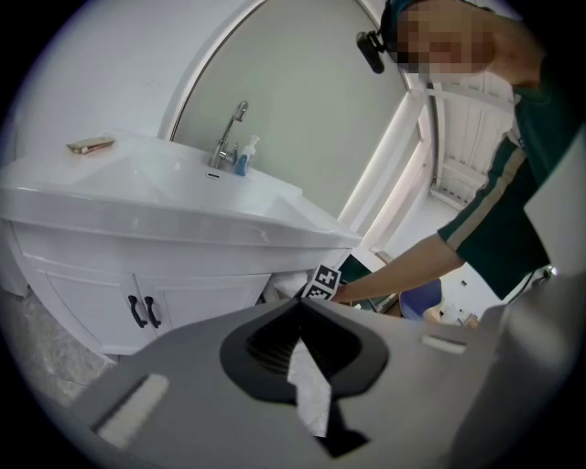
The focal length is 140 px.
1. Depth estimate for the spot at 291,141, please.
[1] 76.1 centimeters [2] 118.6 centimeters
1
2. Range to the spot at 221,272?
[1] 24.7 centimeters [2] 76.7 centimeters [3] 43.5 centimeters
1
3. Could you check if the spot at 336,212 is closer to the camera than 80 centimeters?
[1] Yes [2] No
2
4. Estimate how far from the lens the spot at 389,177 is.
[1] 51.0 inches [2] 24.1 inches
1
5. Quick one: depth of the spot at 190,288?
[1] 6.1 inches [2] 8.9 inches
2
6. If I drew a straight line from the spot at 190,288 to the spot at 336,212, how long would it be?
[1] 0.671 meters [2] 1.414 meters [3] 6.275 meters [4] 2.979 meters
2
